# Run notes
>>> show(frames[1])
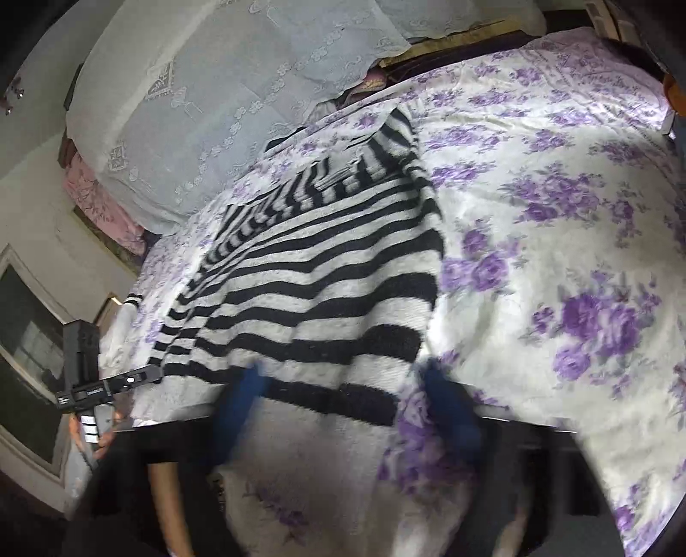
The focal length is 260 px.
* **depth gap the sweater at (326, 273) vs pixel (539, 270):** 0.093 metres
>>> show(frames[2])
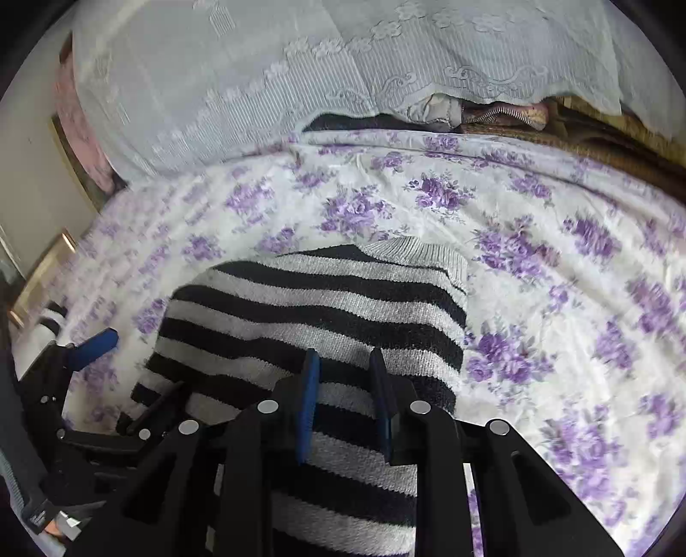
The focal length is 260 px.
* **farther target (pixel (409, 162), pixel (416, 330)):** pixel (409, 162)
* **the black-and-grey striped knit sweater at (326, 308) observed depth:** 0.145 metres
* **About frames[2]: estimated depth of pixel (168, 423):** 0.107 metres
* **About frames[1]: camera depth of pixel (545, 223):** 0.111 metres
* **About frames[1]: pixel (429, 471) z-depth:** 0.080 metres
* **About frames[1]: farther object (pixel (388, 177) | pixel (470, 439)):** pixel (388, 177)
